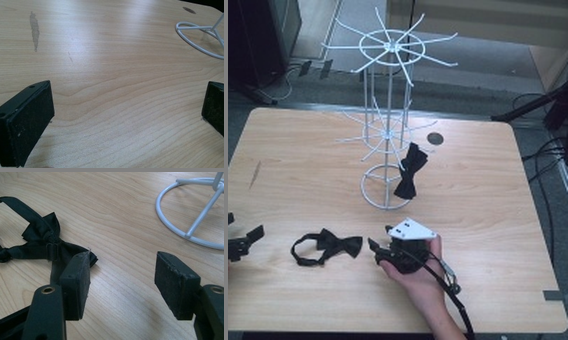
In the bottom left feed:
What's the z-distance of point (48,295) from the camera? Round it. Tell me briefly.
In this image, the depth of point (48,295) is roughly 6cm.
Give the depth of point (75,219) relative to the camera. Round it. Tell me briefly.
Measured from the camera, point (75,219) is 20cm away.
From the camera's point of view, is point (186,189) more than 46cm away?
Nope.
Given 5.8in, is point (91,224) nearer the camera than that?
Nope.
